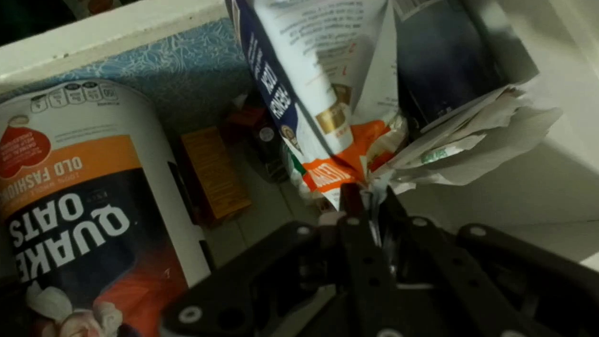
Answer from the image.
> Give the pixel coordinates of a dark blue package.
446,59
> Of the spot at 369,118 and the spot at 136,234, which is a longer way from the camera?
The spot at 136,234.
